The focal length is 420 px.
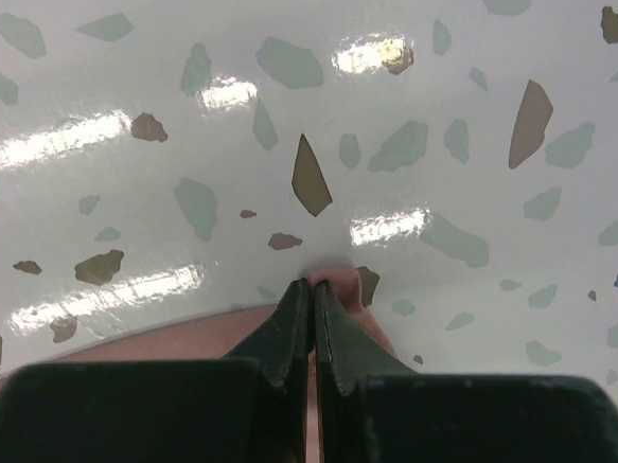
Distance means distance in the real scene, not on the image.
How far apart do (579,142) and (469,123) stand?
4.0 centimetres

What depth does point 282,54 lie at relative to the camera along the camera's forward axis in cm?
12.4

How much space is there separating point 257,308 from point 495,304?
91 mm

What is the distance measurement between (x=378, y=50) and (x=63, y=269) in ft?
0.415

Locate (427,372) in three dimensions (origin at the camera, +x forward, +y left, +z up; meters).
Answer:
(0.033, -0.010, -0.011)

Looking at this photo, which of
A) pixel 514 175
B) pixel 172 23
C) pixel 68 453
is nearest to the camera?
pixel 68 453

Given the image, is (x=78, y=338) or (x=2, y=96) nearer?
(x=2, y=96)

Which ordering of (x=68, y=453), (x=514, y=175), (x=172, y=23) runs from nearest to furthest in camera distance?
(x=68, y=453)
(x=172, y=23)
(x=514, y=175)

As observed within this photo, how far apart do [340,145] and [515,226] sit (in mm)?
70

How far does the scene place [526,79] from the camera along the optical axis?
13.1cm

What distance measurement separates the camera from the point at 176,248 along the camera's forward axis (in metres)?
0.143

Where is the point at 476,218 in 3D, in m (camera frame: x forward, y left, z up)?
(0.146, -0.059, 0.004)

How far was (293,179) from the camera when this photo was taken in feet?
0.450

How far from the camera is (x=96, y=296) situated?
14.8 centimetres

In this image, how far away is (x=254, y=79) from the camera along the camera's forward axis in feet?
0.414

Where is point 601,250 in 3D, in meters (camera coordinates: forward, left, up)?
(0.154, -0.110, -0.007)

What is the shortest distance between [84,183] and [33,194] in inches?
0.66

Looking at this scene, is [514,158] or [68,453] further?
[514,158]

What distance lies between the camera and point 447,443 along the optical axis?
0.097 ft

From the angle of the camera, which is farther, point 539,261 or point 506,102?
point 539,261

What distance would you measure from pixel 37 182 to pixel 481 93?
0.471ft

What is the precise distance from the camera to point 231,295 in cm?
15.1

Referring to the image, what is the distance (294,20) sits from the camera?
0.121 metres
